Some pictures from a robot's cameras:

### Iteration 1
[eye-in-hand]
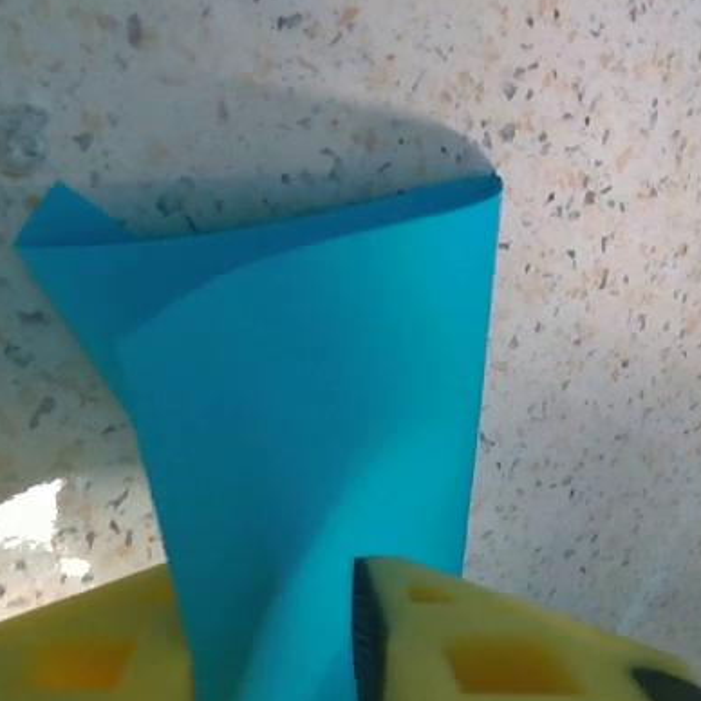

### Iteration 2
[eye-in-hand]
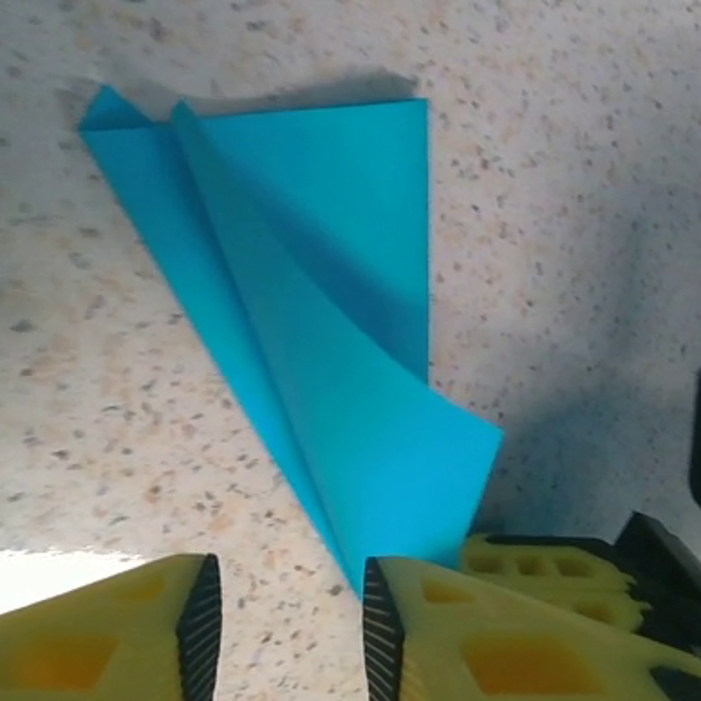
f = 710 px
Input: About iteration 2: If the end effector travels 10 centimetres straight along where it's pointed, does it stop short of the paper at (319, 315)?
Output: No.
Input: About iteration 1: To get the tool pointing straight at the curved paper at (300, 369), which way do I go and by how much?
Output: Right 0.1 centimetres and up 1.9 centimetres.
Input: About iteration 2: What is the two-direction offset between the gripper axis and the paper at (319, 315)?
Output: Right 0.5 centimetres and up 0.9 centimetres.
